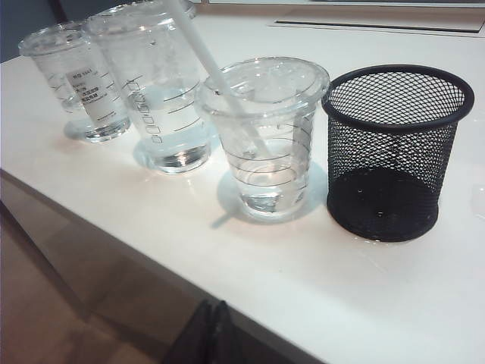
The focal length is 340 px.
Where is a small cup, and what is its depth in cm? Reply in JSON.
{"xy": [278, 90], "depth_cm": 23.7}
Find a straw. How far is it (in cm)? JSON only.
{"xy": [228, 92], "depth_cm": 22.5}
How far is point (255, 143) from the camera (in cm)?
23.4
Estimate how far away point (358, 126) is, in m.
0.208
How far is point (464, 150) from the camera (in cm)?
32.0
